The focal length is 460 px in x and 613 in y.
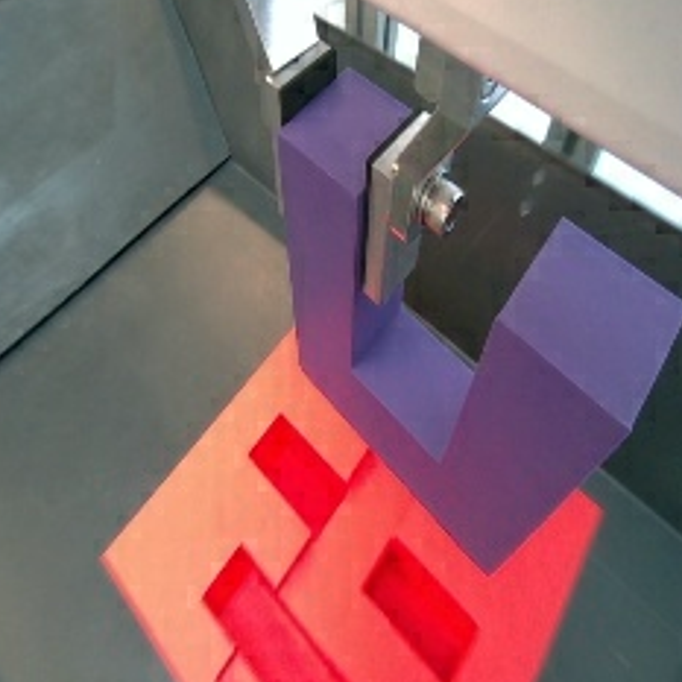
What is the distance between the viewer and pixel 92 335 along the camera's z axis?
0.422 m

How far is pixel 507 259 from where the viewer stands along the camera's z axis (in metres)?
0.364

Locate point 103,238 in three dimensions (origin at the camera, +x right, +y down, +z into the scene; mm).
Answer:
(-244, -79, 455)

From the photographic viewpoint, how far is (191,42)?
503 mm

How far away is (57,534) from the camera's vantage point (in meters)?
0.342

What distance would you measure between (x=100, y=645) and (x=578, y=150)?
416 mm

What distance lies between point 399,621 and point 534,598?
0.084m

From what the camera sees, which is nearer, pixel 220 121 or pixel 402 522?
pixel 402 522

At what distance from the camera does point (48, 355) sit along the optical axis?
41.1cm

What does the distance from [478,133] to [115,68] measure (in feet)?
1.231

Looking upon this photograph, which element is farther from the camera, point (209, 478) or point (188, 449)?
point (188, 449)

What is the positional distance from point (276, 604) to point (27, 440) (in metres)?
0.241

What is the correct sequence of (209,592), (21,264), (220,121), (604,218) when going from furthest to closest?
(220,121), (21,264), (604,218), (209,592)

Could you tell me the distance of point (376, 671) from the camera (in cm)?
26.1

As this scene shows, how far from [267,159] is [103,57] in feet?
0.614

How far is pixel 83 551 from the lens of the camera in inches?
13.27

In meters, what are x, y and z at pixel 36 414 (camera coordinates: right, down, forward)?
(-0.266, 0.048, 0.385)

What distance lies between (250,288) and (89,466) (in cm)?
18.5

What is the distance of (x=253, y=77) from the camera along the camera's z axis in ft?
1.475

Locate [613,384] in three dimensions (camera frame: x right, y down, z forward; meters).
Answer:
(0.056, 0.007, 0.096)

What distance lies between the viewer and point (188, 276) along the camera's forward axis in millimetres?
454

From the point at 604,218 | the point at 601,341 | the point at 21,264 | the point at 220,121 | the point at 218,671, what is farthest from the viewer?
the point at 220,121

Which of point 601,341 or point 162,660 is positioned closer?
point 601,341
